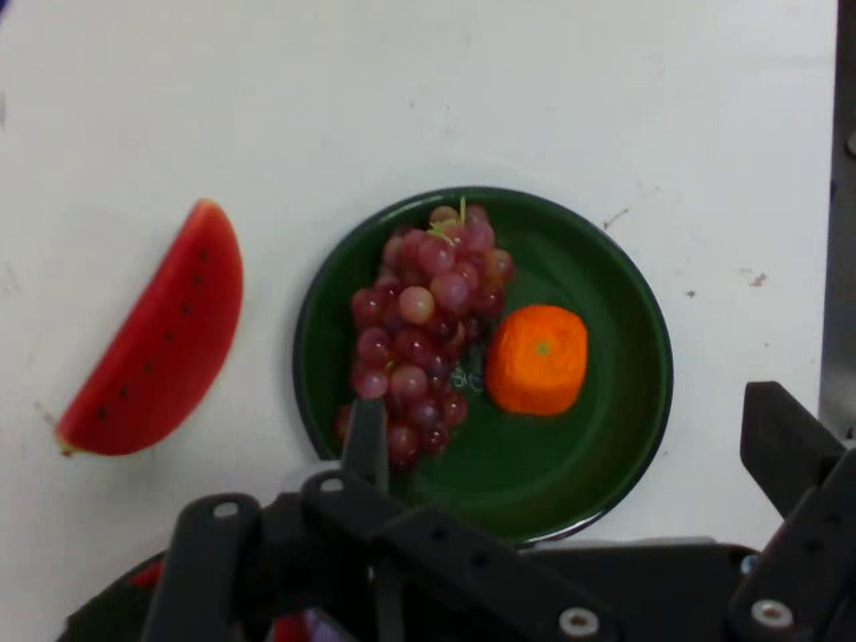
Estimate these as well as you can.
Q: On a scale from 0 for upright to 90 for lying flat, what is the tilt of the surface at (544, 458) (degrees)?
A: 83
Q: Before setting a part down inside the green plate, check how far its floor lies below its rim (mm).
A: 33
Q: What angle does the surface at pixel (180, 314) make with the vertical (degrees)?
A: 30
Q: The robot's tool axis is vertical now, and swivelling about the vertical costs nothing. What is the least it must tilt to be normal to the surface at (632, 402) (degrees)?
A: 51
